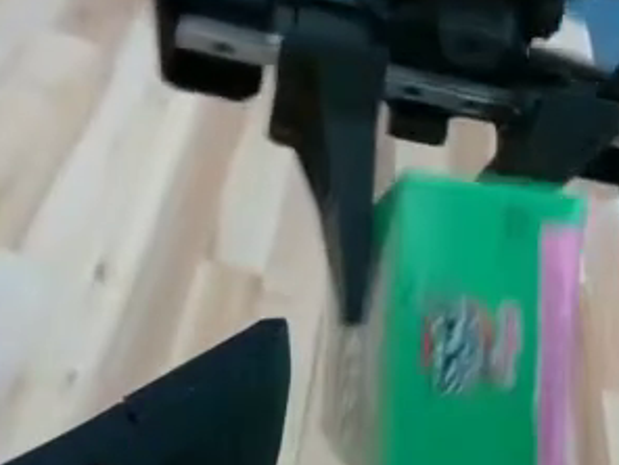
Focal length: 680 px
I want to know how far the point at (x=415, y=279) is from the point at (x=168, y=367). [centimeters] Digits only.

33.3

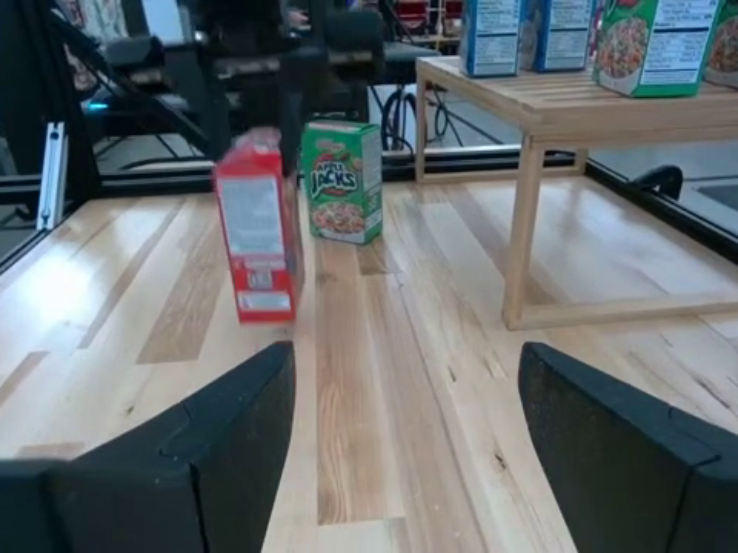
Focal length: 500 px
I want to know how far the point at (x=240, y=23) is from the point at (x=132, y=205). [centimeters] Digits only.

44.1

